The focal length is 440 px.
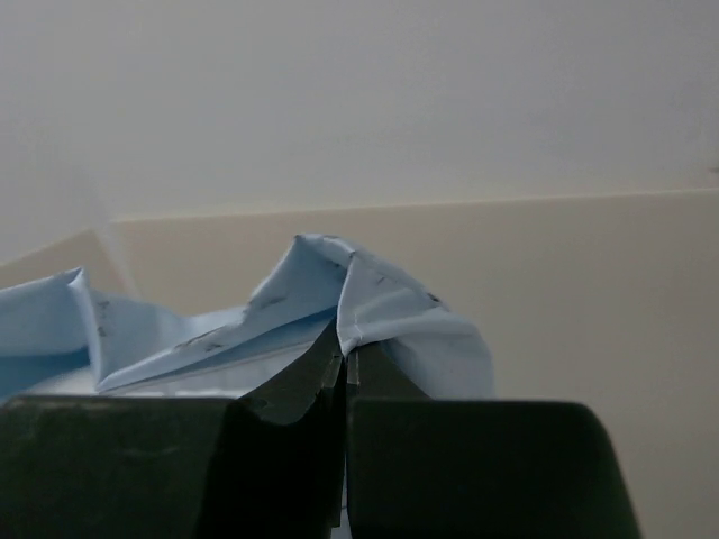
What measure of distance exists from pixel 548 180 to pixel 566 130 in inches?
1.82

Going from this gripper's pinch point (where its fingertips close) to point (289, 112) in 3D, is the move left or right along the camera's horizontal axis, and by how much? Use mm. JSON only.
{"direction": "left", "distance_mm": 83}

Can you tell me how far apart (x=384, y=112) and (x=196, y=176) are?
0.945 feet

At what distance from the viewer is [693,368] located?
1.233 feet

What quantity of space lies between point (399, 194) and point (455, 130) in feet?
0.30

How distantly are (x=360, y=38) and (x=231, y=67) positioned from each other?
0.16 meters

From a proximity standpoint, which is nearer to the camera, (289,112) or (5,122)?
(289,112)

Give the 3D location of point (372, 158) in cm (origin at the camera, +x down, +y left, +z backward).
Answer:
(-11.5, -0.3, -47.3)

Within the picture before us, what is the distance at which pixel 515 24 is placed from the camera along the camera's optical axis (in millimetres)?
366

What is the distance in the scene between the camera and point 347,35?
42.5 cm

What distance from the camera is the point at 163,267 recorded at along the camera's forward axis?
663 millimetres

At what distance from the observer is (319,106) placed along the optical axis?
471 mm

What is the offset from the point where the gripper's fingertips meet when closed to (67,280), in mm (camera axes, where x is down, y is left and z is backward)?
(-14, 106, -13)

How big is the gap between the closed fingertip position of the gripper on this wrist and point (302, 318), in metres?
0.02

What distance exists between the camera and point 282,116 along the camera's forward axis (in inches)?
19.47

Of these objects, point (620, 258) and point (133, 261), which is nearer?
point (620, 258)

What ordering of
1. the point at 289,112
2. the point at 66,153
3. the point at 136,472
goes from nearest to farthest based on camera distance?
the point at 136,472, the point at 289,112, the point at 66,153

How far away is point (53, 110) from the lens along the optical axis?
0.64 meters

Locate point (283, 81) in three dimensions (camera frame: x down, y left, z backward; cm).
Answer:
(-20.0, 9.3, -47.4)

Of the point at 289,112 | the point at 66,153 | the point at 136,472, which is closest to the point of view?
the point at 136,472

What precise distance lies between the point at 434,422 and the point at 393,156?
1.468 feet

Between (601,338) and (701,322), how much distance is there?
77mm

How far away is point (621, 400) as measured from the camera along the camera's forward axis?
41.9cm

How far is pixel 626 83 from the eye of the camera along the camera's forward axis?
1.157ft

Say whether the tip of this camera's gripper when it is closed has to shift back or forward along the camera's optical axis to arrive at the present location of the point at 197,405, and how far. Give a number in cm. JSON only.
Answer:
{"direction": "back", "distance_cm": 11.5}

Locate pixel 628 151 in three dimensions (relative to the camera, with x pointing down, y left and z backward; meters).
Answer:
(-0.098, -0.220, -0.372)

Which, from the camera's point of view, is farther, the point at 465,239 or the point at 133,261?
the point at 133,261
